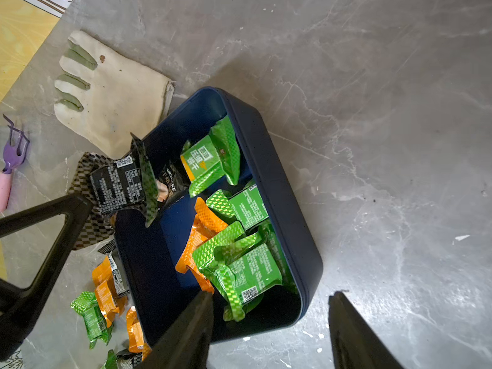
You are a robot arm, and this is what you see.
Question: My fingers vs the white glove: how far apart, left to right?
A. left by 0.199 m
B. right by 0.199 m
Answer: A

Question: In the end effector's frame, what is the left/right and up/down move toward the green packet seen at (84, 304)?
A. left by 0.296 m, then down by 0.232 m
B. right by 0.296 m, then up by 0.232 m
C. right by 0.296 m, then down by 0.232 m
D. left by 0.296 m, then up by 0.232 m
Answer: A

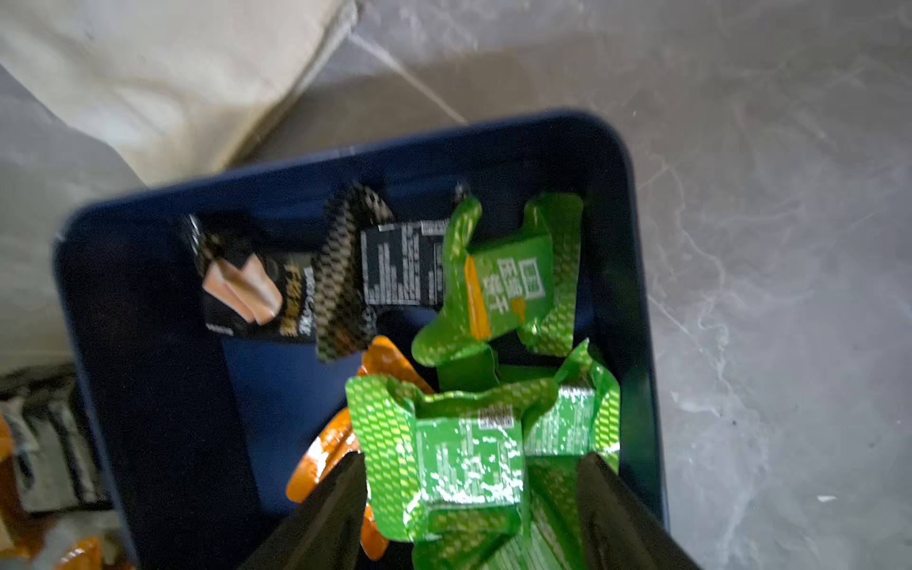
Question: My fingers vs the green packet seen at (511, 278): how far apart, left to right in metres?
Answer: right by 0.018 m

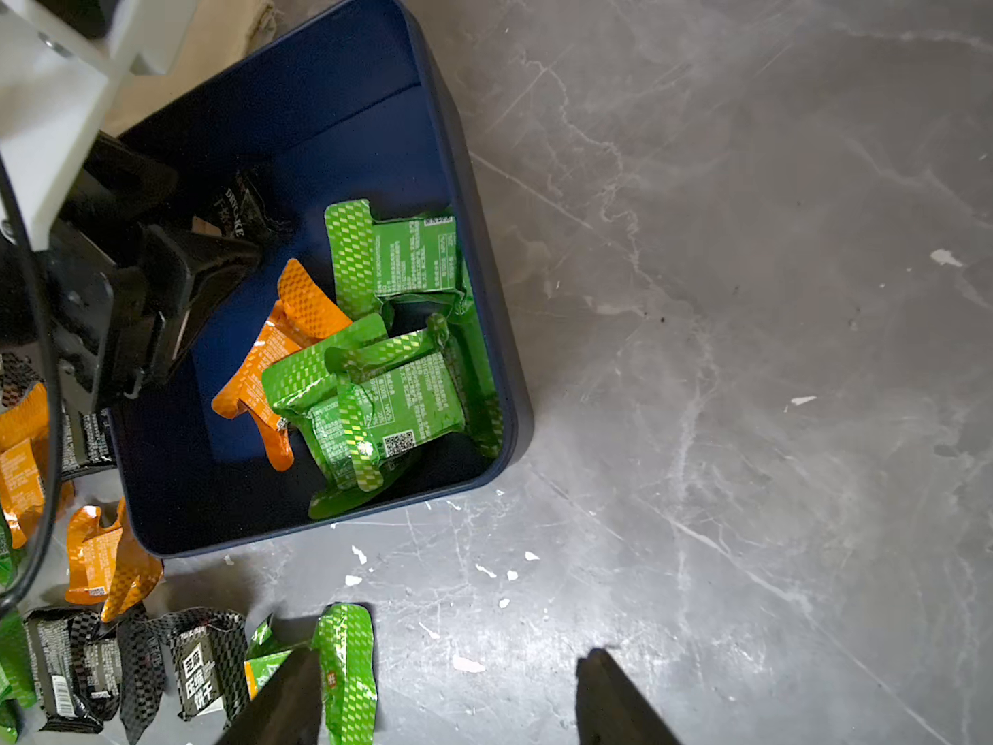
Question: My fingers vs the orange packet seen at (20, 430): how far apart, left to right?
A. left by 0.288 m
B. right by 0.288 m
Answer: A

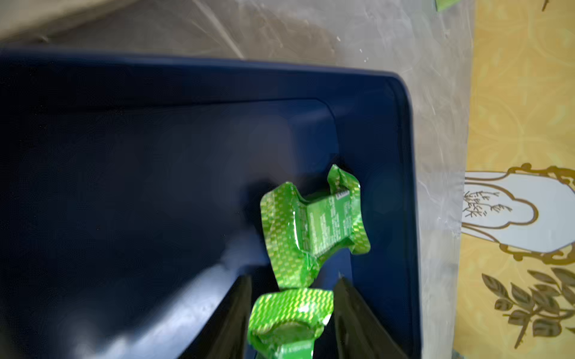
Question: My fingers vs the navy storage box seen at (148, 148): how far apart, left to right?
A. right by 0.062 m
B. left by 0.062 m
Answer: B

